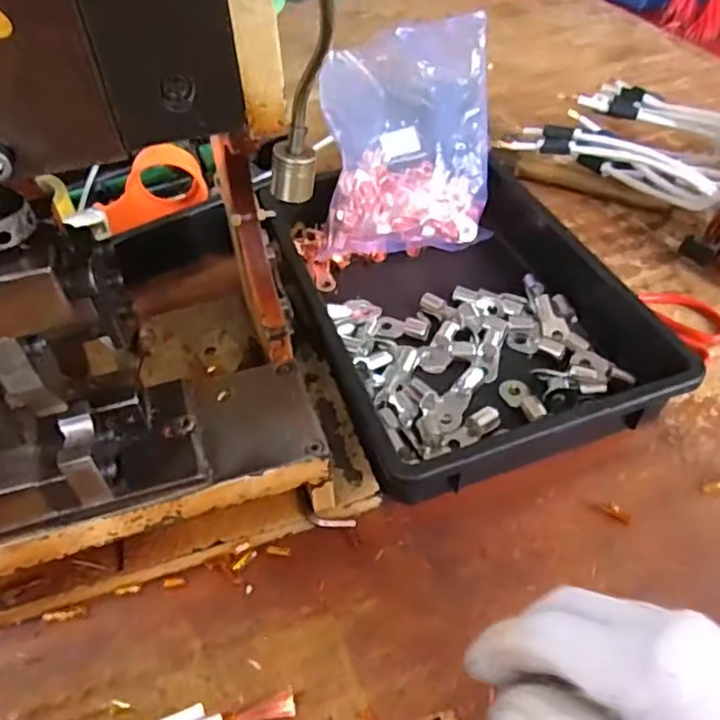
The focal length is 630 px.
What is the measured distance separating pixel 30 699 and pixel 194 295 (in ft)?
1.217

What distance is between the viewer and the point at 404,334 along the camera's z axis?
0.560m

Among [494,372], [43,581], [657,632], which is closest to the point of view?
[657,632]

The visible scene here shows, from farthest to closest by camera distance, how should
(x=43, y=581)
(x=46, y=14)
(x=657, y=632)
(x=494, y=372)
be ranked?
(x=494, y=372)
(x=43, y=581)
(x=657, y=632)
(x=46, y=14)

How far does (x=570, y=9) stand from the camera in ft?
3.614

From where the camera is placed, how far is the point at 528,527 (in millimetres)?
442

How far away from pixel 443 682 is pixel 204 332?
34.7cm

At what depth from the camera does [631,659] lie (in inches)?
9.38

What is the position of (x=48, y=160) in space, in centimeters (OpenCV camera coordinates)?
(-11.1, -7.1, 22.5)

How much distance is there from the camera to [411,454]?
1.518 feet

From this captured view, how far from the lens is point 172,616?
409 mm

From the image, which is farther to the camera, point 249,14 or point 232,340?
point 232,340

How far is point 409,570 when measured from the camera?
0.418 meters

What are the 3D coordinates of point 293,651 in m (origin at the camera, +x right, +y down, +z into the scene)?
(-0.041, 0.182, 0.391)

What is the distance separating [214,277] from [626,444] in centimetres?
42.0

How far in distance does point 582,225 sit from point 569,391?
257mm

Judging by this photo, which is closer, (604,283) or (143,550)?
(143,550)

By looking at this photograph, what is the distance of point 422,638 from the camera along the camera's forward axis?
38.8cm

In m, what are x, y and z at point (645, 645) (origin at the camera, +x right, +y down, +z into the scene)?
(0.109, 0.109, 0.240)

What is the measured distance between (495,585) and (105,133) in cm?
34.7

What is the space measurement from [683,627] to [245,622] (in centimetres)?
26.1

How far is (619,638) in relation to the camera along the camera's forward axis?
24.7 cm
